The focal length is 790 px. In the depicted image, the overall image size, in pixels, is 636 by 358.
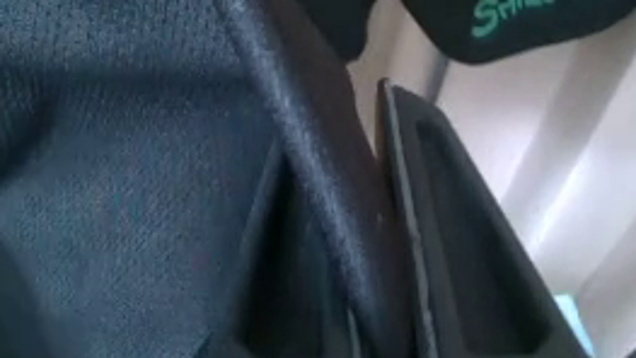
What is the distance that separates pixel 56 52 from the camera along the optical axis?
122mm

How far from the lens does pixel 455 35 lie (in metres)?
0.73

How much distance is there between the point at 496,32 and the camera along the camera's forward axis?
2.452 ft

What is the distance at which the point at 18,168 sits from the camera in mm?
138

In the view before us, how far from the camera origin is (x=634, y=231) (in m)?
1.03

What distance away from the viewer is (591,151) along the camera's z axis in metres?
0.92

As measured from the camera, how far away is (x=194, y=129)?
0.13 m

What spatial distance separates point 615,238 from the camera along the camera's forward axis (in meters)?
1.09
